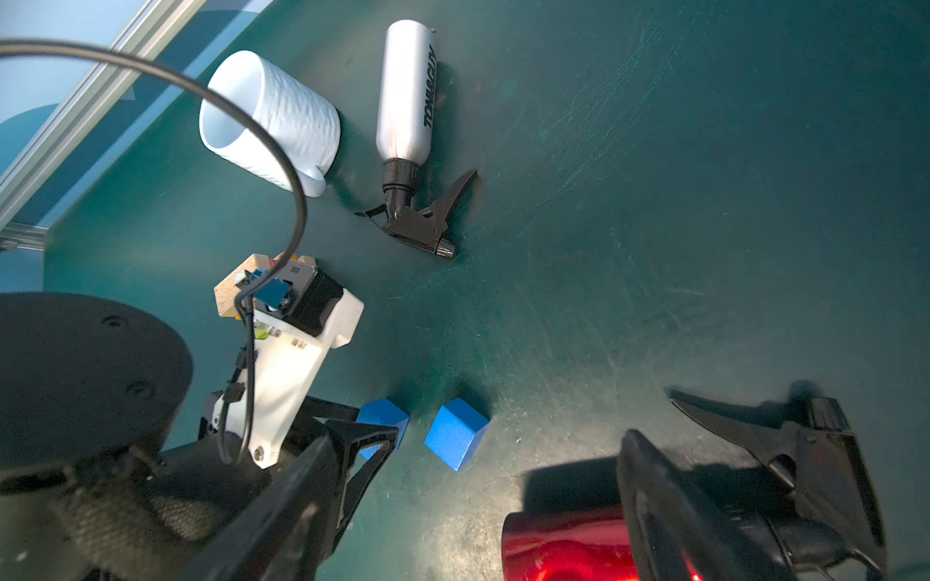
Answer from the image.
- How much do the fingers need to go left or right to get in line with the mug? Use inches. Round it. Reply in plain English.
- Just about 6 in to the left.
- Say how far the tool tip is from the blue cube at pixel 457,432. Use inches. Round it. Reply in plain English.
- Looks like 5 in.
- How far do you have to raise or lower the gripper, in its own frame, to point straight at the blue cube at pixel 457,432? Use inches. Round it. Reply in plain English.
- Move 4 in down.
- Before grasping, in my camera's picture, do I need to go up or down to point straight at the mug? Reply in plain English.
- Up, in its own frame.
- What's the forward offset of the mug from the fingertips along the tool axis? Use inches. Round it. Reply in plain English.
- Approximately 10 in.
